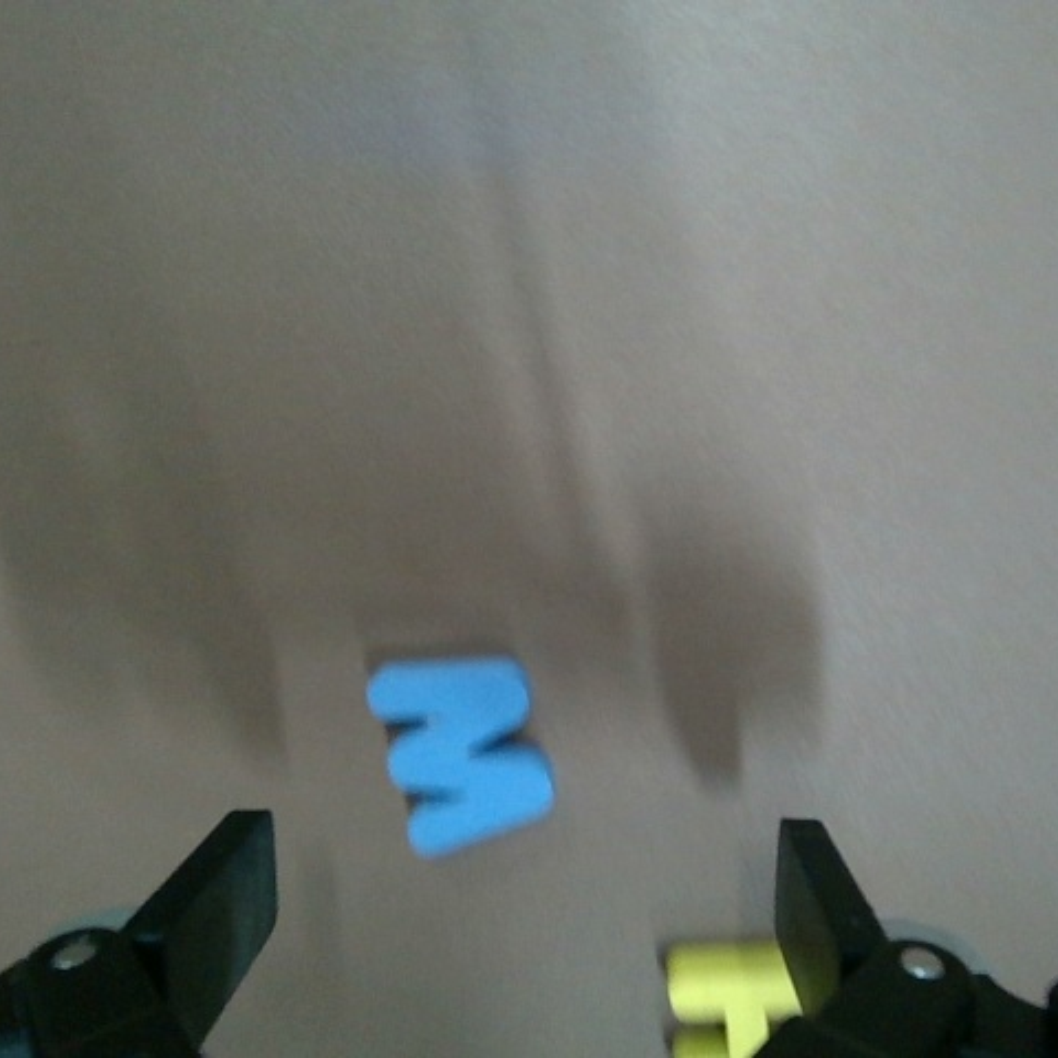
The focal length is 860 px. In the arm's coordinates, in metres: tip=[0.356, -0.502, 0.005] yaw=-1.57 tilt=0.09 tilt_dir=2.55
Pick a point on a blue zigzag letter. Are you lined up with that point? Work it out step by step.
Blue zigzag letter: at (479, 787)
Going straight down, the gripper lands at: (535, 829)
Error right in the picture ≈ -0.011 m
Error up in the picture ≈ 0.011 m
Picture right, in the arm's axes = (cos(yaw), sin(yaw)) = (cos(-1.57), sin(-1.57)) = (0.001, -1.000)
Picture up, in the arm's axes = (-sin(yaw), cos(yaw)) = (1.000, 0.001)
Move = error right · picture right + error up · picture up = -0.011 · (0.001, -1.000) + 0.011 · (1.000, 0.001) = (0.011, 0.011) m
Target = tip + move = (0.356, -0.502) + (0.011, 0.011) = (0.367, -0.491) m
Distance to move = √(0.011² + 0.011²) = 0.016 m
Lined up (within 0.02 m)? 0.016 < 0.02, so yes
